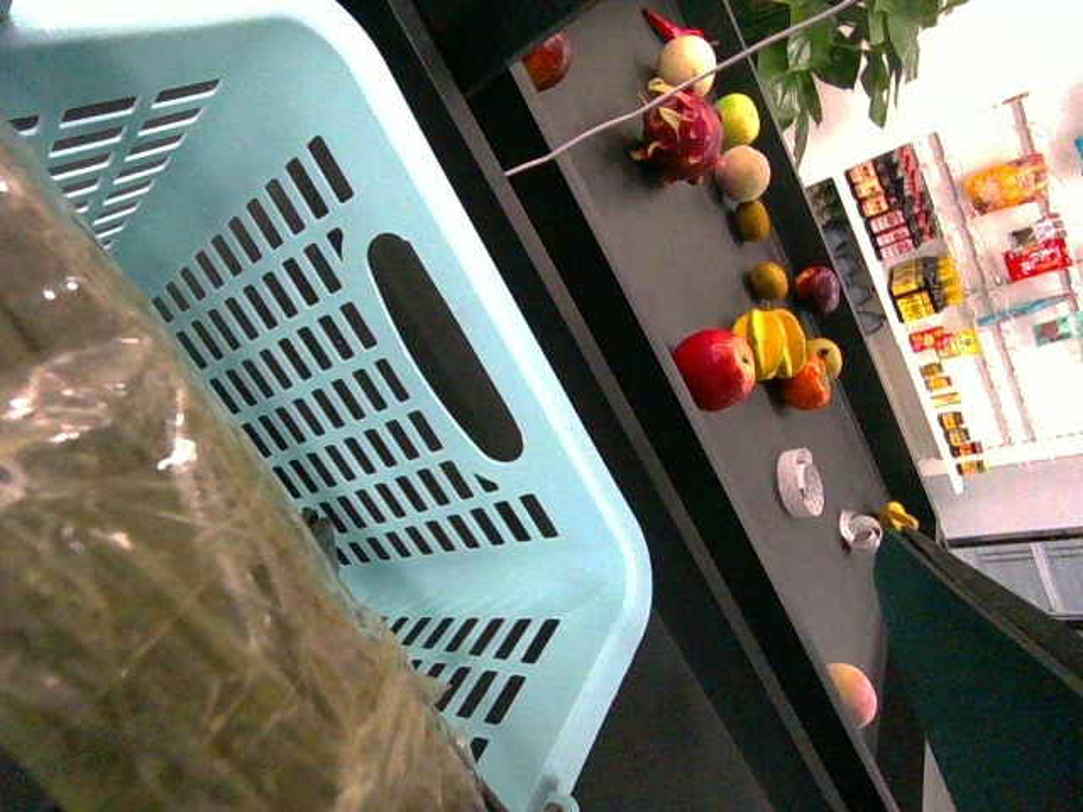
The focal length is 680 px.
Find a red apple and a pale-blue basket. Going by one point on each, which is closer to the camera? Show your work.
Red apple: at (716, 364), depth ~ 76.6 cm
Pale-blue basket: at (234, 142), depth ~ 25.1 cm
Compare the depths: 25.1 < 76.6
Closer: pale-blue basket
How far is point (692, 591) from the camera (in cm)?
62.3
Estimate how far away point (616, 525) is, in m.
0.30
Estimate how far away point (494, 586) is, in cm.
32.9
